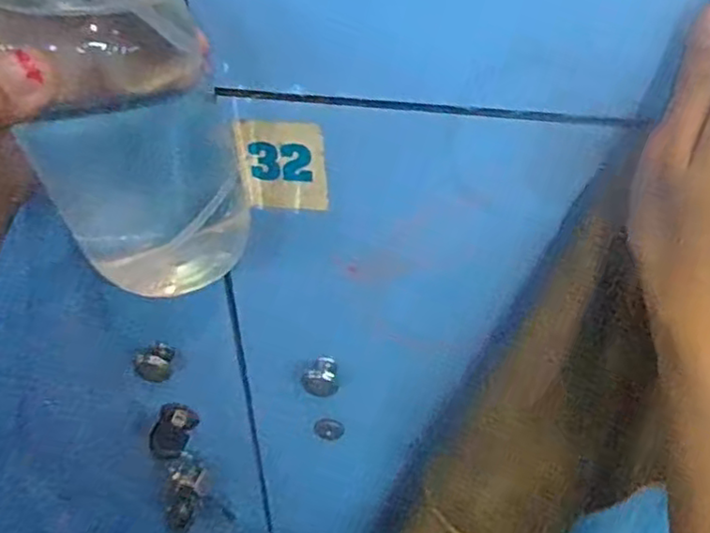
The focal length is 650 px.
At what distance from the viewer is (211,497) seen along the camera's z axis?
0.443m

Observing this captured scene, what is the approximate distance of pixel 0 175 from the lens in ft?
0.899

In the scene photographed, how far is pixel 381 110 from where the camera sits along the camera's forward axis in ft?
1.003

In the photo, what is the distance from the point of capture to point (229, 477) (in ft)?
1.469

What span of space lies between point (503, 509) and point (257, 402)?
169mm

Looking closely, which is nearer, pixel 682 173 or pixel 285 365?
pixel 682 173

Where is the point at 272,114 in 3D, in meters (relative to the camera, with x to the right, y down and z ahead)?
(-0.037, -0.070, 0.311)

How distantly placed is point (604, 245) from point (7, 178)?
253 millimetres

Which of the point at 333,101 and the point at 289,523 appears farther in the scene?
the point at 289,523

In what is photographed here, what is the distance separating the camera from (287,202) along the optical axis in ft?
1.104

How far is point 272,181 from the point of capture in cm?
33.0

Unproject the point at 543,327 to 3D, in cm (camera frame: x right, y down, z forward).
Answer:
(9.6, 3.1, 31.7)

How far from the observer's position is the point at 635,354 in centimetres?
30.7

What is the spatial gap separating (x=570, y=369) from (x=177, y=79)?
226 mm

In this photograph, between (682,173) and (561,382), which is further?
(561,382)

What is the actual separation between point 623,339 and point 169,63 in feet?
0.774

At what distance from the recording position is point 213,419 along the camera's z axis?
1.451 feet

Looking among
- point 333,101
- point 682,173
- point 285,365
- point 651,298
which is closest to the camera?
point 682,173

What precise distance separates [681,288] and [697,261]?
14mm

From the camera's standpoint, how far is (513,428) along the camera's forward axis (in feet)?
1.130

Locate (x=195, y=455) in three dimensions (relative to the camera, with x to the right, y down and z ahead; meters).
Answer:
(-0.103, 0.125, 0.439)

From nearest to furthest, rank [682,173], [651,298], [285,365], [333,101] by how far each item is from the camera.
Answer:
1. [682,173]
2. [651,298]
3. [333,101]
4. [285,365]

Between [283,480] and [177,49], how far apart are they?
312mm
